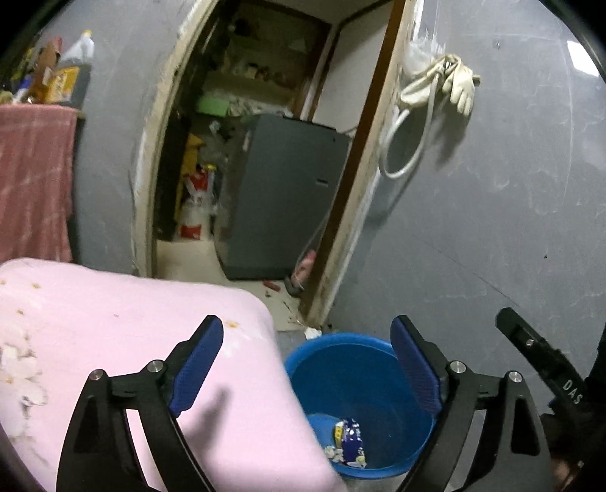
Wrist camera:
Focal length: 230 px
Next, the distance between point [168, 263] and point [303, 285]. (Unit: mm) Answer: 772 mm
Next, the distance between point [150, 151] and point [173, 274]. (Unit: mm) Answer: 761 mm
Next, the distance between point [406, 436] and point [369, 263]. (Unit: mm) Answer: 700 mm
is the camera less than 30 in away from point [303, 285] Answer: no
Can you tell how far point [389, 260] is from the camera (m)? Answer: 0.825 m
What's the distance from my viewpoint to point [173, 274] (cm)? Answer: 107.9 cm
